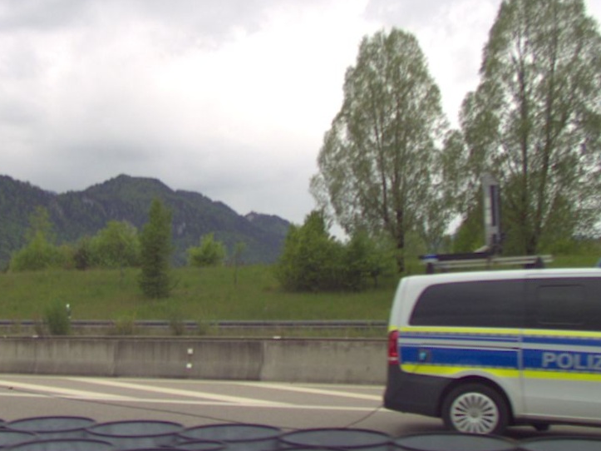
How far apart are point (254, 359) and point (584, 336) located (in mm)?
9194

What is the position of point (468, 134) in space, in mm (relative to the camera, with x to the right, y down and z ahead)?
(7664, -4073, 42222)

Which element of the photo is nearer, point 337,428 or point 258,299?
point 337,428

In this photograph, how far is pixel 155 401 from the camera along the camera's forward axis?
13.5 metres

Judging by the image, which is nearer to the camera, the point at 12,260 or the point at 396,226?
the point at 396,226

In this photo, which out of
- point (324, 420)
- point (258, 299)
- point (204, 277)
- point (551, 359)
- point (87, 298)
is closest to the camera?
point (551, 359)

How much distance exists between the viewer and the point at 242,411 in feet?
40.3

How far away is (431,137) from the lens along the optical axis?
49103 mm

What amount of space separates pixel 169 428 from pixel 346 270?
108ft

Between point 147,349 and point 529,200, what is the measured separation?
2594cm

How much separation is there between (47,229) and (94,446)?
196 feet

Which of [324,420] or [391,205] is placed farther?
[391,205]

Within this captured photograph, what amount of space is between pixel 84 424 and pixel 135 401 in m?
3.02

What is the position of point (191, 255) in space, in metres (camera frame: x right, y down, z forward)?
(-7.87, 2.01, 60.07)

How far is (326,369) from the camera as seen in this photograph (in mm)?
16957

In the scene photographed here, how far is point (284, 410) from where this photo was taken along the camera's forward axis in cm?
1239

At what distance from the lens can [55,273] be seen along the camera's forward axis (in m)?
59.0

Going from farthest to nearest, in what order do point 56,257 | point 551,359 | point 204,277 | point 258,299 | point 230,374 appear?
point 56,257
point 204,277
point 258,299
point 230,374
point 551,359

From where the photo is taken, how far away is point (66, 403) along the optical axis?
1288cm

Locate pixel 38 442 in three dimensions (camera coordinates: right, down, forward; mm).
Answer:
(-2931, 2365, 8878)

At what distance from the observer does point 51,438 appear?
361 inches

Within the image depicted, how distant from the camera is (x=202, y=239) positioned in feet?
199

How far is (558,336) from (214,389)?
797 centimetres
